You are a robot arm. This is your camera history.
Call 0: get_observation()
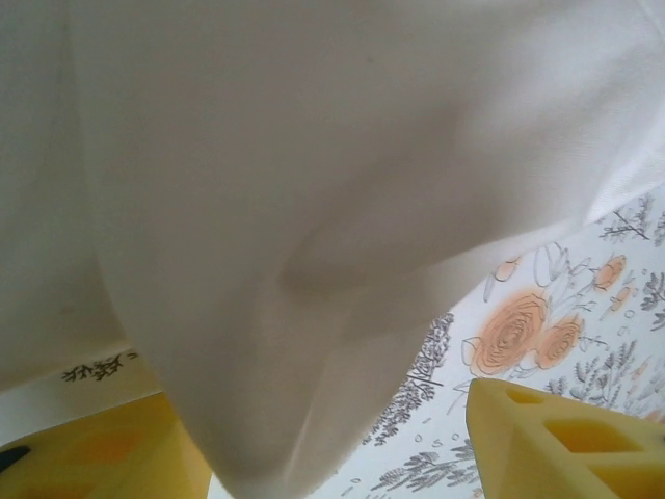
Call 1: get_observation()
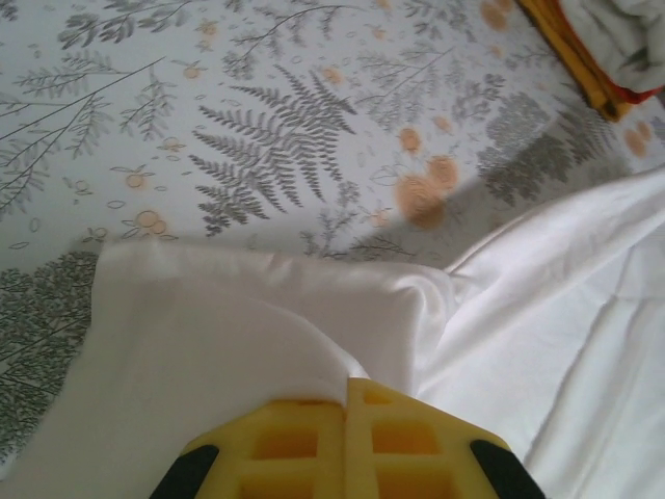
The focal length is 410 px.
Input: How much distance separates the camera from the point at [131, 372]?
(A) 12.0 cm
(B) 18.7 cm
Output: B
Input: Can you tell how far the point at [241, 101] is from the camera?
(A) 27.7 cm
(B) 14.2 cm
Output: A
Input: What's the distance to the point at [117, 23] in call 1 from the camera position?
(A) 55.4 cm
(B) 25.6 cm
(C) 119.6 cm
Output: B
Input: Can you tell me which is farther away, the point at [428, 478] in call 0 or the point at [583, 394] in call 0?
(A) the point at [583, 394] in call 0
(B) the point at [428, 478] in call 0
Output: A
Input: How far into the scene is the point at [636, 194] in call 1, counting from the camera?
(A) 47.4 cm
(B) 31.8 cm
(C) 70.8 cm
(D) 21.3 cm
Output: B
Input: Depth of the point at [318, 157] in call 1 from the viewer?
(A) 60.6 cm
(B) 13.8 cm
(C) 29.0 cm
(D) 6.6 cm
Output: C
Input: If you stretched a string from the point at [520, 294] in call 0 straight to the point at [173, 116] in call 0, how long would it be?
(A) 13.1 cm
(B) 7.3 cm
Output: A
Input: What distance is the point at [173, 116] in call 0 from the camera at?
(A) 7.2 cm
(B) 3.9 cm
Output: A
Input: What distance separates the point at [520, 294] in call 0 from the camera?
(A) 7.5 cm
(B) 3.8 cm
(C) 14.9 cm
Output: C
